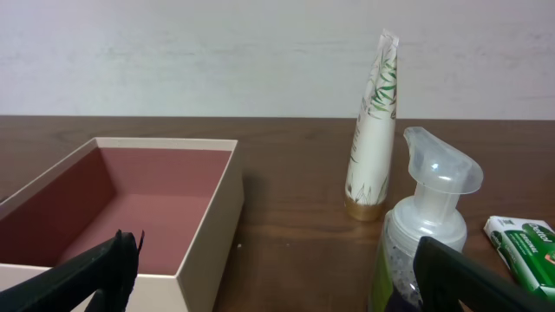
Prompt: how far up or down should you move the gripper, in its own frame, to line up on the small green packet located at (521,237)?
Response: Down: 11.6 cm

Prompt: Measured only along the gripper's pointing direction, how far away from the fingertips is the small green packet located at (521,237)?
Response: Approximately 14.6 cm

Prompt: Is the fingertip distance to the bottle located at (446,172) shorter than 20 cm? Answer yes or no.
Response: Yes

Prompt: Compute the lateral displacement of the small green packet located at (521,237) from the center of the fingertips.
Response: Right: 24.1 cm

